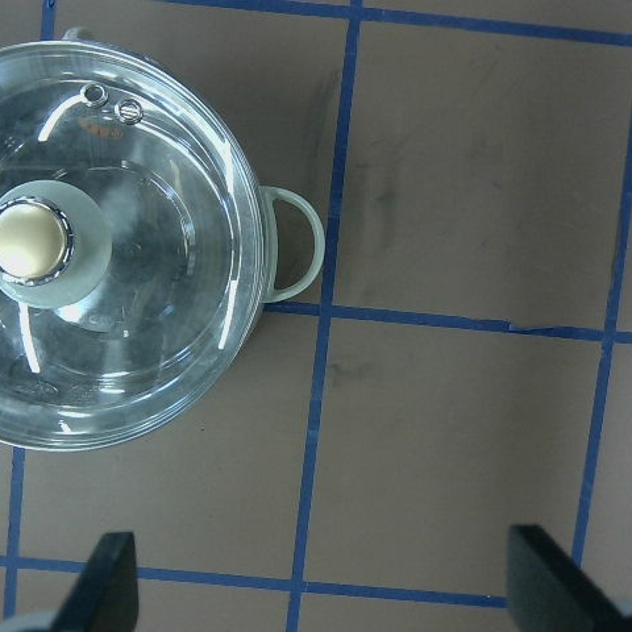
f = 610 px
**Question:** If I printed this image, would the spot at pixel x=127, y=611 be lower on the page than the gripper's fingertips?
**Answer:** Yes.

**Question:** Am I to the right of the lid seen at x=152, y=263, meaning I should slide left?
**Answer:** Yes.

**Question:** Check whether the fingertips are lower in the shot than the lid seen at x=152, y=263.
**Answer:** Yes.

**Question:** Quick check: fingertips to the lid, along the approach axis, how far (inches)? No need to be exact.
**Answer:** 10 in.

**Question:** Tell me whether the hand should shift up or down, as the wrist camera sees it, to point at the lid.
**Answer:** Up.

